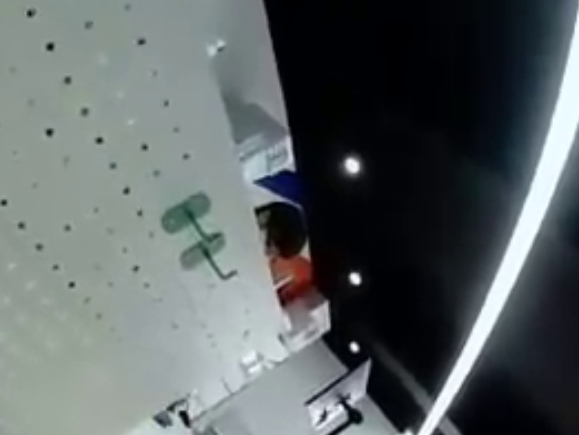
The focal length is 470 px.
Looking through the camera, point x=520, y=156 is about 8.1 ft away.
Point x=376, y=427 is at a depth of 18.0 ft.
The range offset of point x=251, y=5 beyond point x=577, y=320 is 1.4 ft.
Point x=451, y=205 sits 10.4 ft from the camera.
